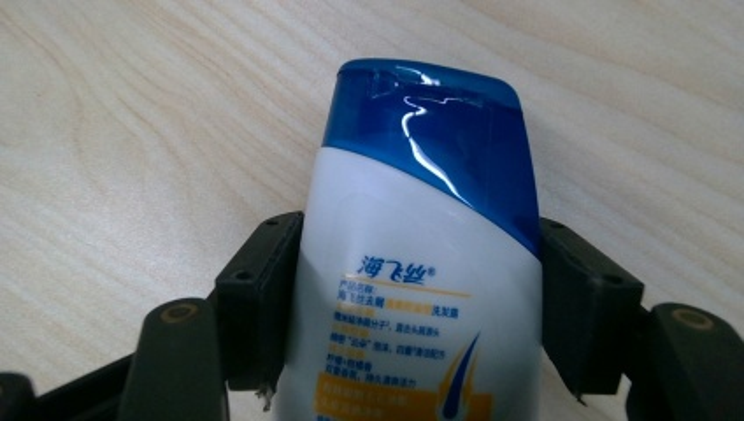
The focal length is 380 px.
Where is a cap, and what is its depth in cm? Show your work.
Position in the image: (430, 139)
Edges: (337, 75), (532, 175)
Size in pixels = sqrt((532 - 337)**2 + (175 - 75)**2) = 219 px
Real size ~ 4.0 cm
Depth = focal length * real size / size in pixels = 380 * 4.0 / 219 = 6.9 cm
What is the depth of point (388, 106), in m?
0.07
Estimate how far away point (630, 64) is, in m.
0.11
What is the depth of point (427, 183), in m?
0.07
